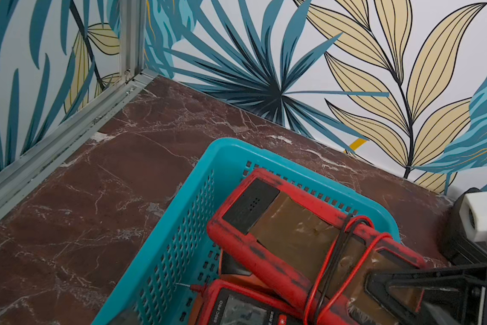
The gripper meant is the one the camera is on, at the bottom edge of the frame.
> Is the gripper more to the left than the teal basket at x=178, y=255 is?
no
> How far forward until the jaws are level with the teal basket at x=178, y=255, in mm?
163
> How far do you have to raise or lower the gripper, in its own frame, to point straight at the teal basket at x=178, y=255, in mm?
down by 134
